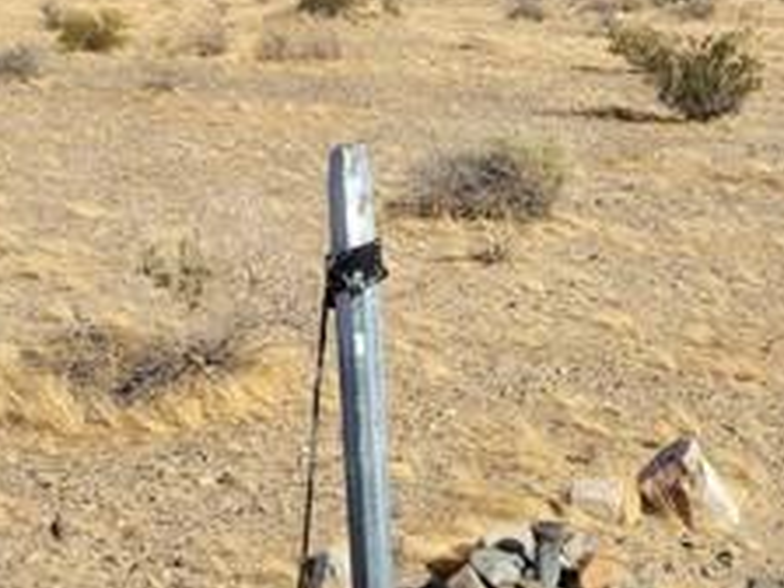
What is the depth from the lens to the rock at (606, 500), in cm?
464.8
